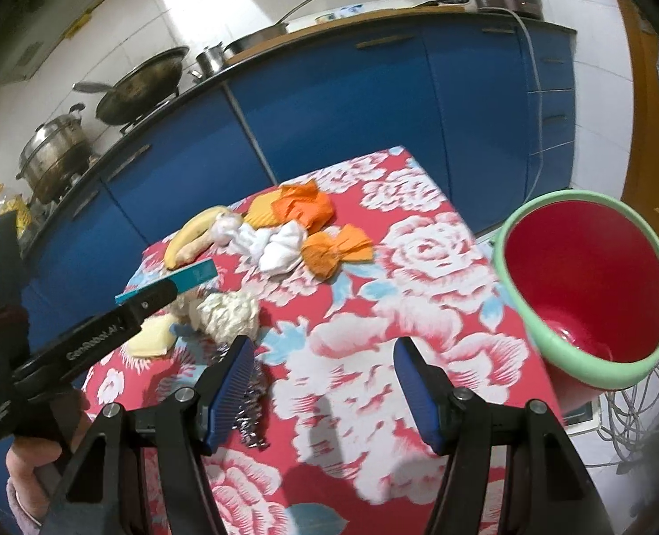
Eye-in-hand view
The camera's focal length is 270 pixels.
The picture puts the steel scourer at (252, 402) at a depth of 176 mm.
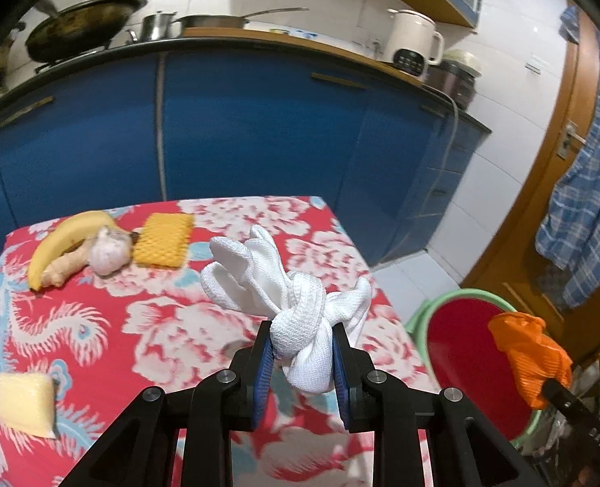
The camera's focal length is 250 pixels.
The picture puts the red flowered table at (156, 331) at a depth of 177 mm.
